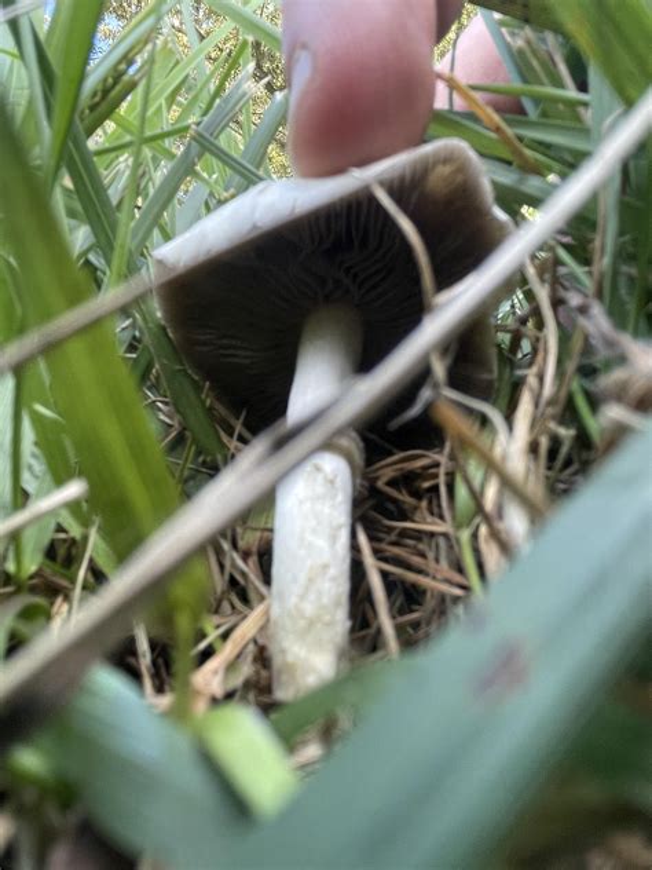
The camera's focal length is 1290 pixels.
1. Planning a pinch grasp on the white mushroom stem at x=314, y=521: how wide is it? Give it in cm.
My estimate is 0.9cm.
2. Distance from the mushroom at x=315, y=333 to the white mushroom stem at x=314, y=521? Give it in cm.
4.2cm or so.
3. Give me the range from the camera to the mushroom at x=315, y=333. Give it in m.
It's roughly 0.195m from the lens.
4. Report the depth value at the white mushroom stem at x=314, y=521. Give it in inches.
6.4in from the camera.
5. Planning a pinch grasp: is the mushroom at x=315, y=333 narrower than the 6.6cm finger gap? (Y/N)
Y.
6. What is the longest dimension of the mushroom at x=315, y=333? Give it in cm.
7.4cm.
